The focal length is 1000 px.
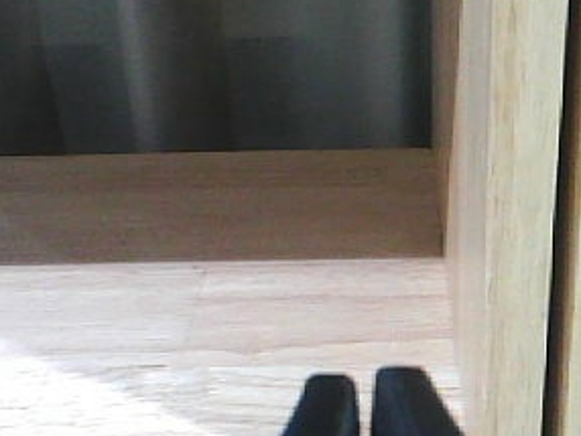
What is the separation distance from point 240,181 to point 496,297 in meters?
0.299

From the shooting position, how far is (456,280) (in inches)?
15.28

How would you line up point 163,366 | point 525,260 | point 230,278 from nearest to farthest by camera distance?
point 525,260, point 163,366, point 230,278

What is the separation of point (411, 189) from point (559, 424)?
24.7cm

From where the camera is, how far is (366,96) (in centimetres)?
64.6

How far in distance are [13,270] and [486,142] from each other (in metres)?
0.289

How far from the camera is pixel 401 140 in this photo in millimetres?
650

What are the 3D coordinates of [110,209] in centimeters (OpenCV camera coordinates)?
(-9.2, -0.4, 53.0)

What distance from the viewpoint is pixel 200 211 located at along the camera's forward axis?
52.5 cm

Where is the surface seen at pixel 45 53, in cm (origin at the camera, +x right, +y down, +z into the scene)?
(-15.3, -10.3, 64.5)

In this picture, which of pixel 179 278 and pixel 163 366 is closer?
pixel 163 366

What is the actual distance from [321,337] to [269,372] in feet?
0.097

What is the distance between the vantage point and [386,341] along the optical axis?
1.340ft

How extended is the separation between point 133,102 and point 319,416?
22.52 inches

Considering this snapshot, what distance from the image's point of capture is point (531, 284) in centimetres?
26.8

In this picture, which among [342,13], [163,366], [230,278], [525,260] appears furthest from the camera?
[342,13]

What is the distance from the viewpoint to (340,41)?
0.632 m

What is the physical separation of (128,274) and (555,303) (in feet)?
0.779

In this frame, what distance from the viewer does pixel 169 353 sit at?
1.352 feet

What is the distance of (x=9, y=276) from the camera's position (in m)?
0.476

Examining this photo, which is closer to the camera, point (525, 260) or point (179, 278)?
point (525, 260)

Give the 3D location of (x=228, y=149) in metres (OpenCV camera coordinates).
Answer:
(-0.040, -0.045, 0.662)
